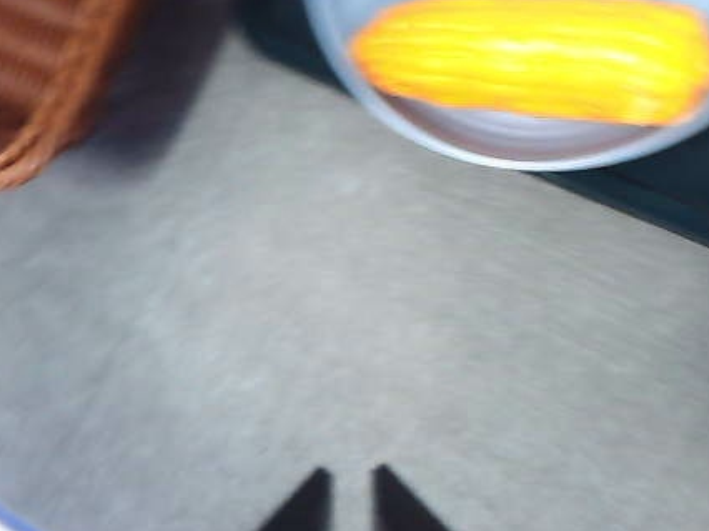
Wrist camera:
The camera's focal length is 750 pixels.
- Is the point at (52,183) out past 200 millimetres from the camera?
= Yep.
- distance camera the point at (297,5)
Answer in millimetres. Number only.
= 358
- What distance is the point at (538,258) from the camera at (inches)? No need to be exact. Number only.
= 12
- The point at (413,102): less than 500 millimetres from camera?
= Yep.
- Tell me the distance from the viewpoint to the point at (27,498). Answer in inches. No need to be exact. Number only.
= 14
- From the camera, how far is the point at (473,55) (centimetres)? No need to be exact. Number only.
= 29
